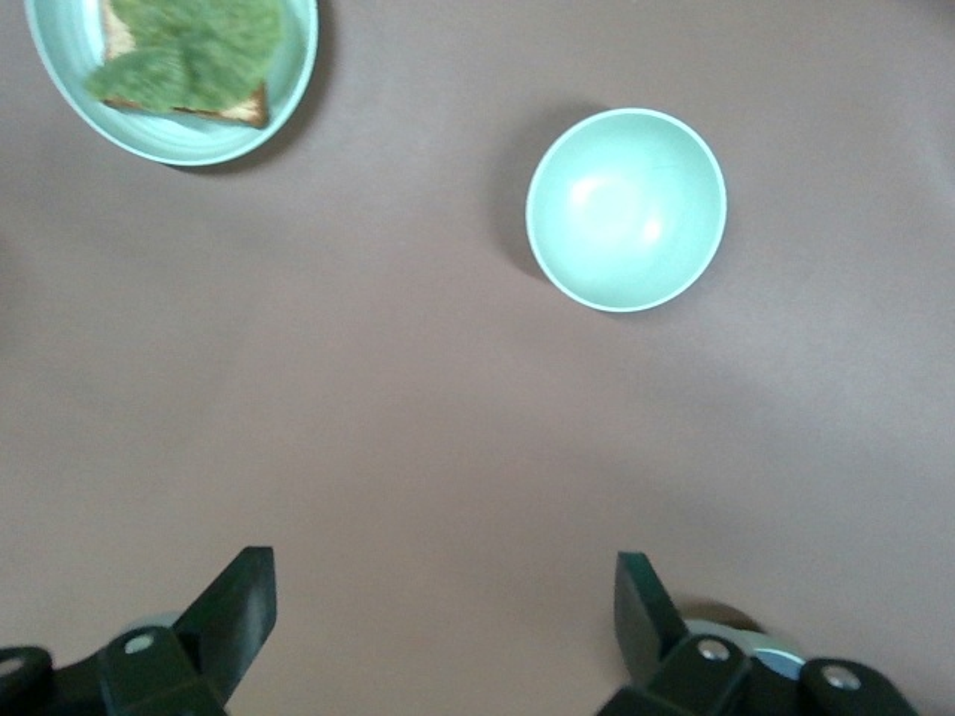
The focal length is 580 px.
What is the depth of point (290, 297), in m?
0.467
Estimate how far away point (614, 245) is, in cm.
44.2
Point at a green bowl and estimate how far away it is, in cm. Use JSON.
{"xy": [628, 190], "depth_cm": 43.4}
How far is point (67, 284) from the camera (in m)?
0.468
